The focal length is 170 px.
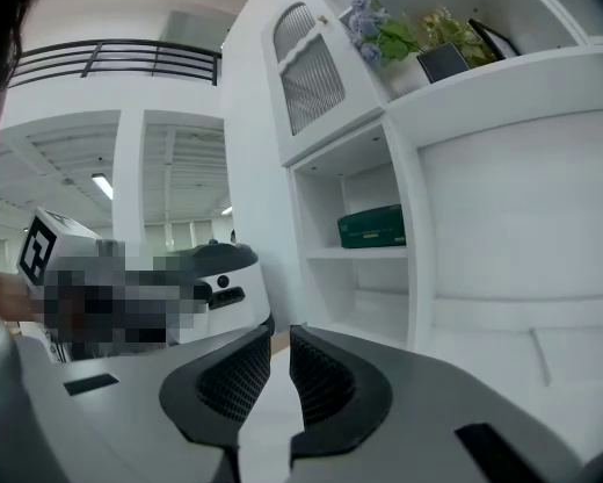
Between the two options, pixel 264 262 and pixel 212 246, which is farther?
pixel 264 262

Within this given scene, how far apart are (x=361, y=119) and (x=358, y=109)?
19mm

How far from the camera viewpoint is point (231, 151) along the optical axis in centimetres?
142.2

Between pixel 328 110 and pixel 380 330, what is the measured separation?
0.578 meters

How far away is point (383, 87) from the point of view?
29.0cm

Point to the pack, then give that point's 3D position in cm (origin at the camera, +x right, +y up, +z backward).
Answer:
[370,226], at (15.0, 3.1, -36.9)

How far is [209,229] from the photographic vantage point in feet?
17.959

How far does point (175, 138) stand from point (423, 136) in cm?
277.1

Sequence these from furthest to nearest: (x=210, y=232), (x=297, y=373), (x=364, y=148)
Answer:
(x=210, y=232), (x=364, y=148), (x=297, y=373)

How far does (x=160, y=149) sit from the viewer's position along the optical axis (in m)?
1.856

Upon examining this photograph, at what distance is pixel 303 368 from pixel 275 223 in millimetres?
952

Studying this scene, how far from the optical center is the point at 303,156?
42.6 centimetres

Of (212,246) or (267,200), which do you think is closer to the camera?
(212,246)

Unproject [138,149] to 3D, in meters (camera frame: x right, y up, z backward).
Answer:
(-1.323, 0.760, -0.986)

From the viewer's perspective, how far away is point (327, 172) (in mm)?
523

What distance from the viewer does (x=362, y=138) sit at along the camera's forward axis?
0.332m

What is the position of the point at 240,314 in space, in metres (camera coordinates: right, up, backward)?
(-0.273, -0.333, -0.737)

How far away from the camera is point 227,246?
29.94 inches
